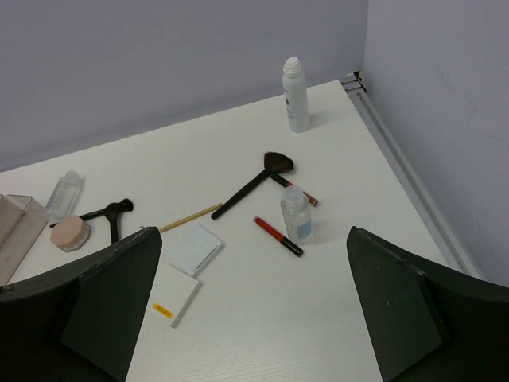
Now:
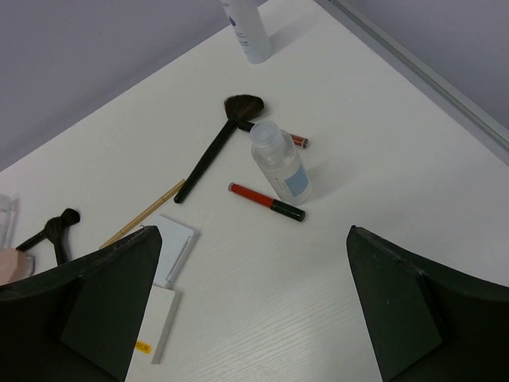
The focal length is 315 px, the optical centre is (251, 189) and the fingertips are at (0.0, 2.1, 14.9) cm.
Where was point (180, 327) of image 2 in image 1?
[196, 307]
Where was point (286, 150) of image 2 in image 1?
[303, 208]
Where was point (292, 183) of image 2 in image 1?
[300, 229]
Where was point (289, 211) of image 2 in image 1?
[293, 247]
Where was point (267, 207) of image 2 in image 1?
[278, 240]
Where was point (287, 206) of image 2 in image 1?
[292, 244]
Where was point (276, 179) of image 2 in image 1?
[291, 224]
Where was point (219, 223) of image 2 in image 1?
[241, 242]
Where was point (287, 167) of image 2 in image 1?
[300, 219]
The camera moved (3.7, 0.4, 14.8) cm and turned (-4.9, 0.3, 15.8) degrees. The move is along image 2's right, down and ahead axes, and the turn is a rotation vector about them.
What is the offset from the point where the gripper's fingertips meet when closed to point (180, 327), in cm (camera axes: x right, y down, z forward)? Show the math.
In image 1: (196, 307)
Lens distortion: small
Without the rotation = (196, 307) rotated by (4.9, -0.3, -15.8) degrees = (226, 288)
Disparity in x = 226 - 180 = 46 px
Pixels from centre = 226 - 251 = -25 px
Depth = (focal length · move right - pixels from centre · move ahead) / disparity = (315 · 3.7 - (-25) · 14.8) / 46 = (1165.5 - (-370)) / 46 = 1535.5 / 46 = 33.4 cm
Right of the camera = (x - centre x) · depth / focal length = (180 - 251) · 33.4 / 315 = -7.5 cm
Down from the camera = (y - centre y) · depth / focal length = (327 - 189) · 33.4 / 315 = 14.6 cm
Offset = (right, down, depth) - fingertips = (-7.5, 14.6, 33.4) - (0.0, 2.1, 14.9) = (-7.5, 12.5, 18.5) cm
Between the fingers? no
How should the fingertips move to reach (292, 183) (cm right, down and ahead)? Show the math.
In image 1: (300, 229)
Lens distortion: small, but the parallax is too slight for a reliable depth
Estimated depth ≈ 31.2 cm
Right of the camera = (x - centre x) · depth / focal length = (292 - 251) · 31.2 / 315 = 4.1 cm
Down from the camera = (y - centre y) · depth / focal length = (183 - 189) · 31.2 / 315 = -0.6 cm
Offset = (right, down, depth) - fingertips = (4.1, -0.6, 31.2) - (0.0, 2.1, 14.9) = (4.1, -2.7, 16.3) cm
Between the fingers? no
